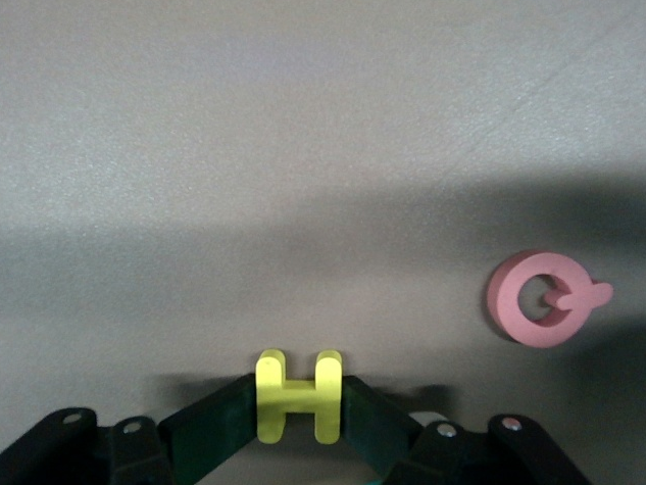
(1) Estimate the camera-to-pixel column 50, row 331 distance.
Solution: About 140 mm
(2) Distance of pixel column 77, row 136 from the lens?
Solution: About 133 mm
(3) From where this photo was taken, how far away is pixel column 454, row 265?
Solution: About 136 mm
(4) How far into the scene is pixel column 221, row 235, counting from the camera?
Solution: About 136 mm
